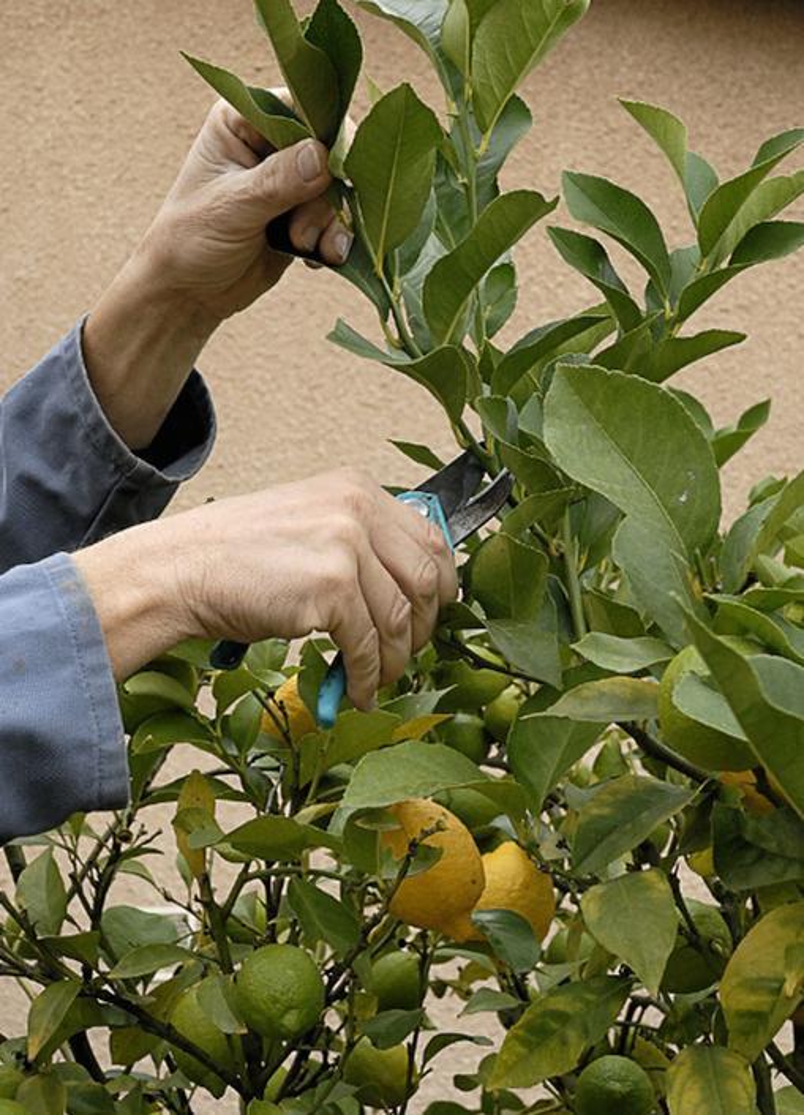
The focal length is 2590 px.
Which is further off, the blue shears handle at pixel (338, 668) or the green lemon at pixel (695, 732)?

The blue shears handle

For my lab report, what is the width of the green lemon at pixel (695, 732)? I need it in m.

0.044 meters

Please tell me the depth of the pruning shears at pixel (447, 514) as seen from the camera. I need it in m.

1.157 meters

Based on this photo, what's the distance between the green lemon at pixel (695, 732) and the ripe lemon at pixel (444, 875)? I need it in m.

0.216 meters

